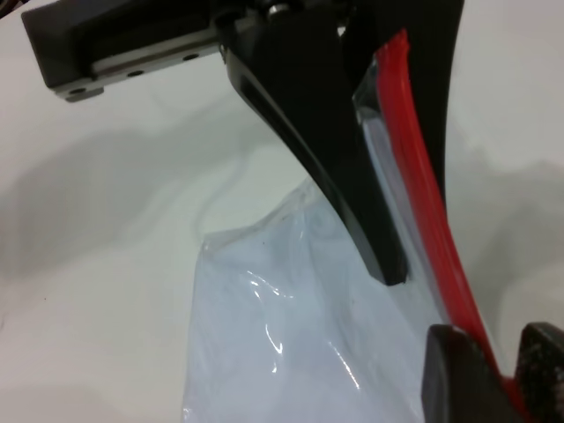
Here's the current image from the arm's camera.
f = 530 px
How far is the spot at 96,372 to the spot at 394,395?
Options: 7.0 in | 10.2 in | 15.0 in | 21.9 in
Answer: 7.0 in
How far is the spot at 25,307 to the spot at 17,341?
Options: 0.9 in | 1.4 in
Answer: 0.9 in
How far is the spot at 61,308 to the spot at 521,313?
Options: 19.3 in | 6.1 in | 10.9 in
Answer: 10.9 in
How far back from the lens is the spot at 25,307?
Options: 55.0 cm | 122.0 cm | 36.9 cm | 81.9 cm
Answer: 36.9 cm
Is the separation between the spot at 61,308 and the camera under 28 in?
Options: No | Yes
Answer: Yes
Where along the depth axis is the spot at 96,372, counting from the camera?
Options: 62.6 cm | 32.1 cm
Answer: 32.1 cm
